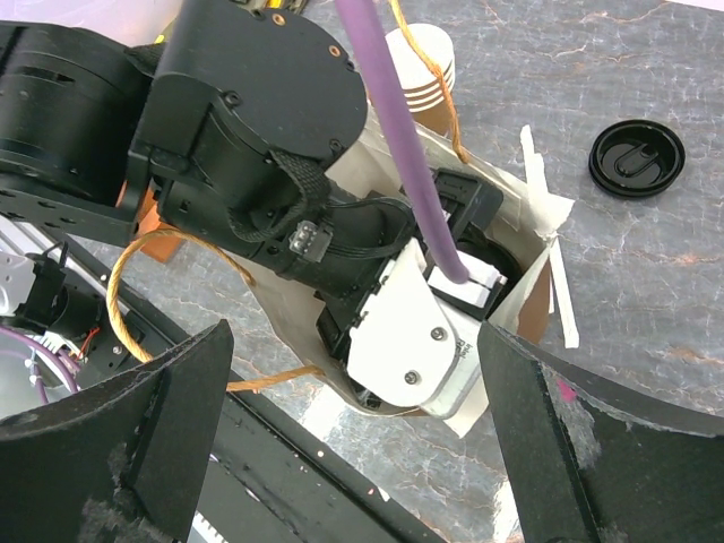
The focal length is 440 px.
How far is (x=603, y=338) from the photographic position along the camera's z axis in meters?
0.446

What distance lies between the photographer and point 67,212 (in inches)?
6.99

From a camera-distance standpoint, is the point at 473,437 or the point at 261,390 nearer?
the point at 473,437

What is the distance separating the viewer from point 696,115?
1.659 feet

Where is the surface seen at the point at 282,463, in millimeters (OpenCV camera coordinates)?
(-85, 209, 481)

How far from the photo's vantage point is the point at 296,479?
0.471m

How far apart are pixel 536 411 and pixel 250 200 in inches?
4.95

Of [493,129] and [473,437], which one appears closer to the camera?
[473,437]

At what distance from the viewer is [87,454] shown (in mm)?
71

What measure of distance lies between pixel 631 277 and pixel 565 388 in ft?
1.456

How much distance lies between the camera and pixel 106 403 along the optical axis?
0.272 feet

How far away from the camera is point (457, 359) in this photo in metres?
0.171

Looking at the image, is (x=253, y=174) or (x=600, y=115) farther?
(x=600, y=115)

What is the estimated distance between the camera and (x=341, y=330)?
24.8cm

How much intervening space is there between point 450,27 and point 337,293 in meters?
0.572

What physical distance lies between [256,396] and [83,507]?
1.547 ft

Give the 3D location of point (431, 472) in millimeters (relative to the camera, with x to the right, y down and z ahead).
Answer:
(72, 201, 442)

